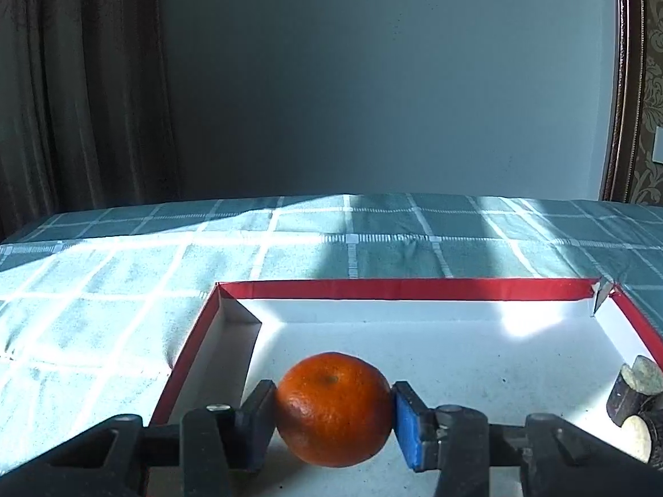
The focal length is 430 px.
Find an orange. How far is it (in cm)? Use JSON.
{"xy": [336, 409], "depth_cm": 12.3}
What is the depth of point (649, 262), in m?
0.414
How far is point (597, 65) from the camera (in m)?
0.815
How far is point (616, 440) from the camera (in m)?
0.206
